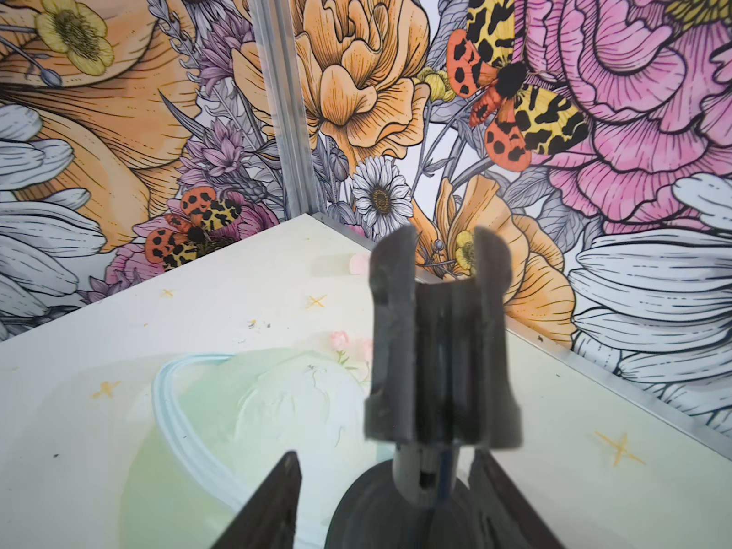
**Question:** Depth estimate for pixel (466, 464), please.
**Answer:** approx. 0.237 metres

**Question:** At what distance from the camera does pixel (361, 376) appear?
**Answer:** approx. 0.303 metres

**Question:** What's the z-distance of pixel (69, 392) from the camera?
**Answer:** approx. 0.308 metres

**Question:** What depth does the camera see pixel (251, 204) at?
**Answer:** approx. 0.554 metres

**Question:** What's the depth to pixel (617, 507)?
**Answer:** approx. 0.207 metres

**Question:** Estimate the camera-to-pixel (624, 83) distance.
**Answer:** approx. 0.218 metres

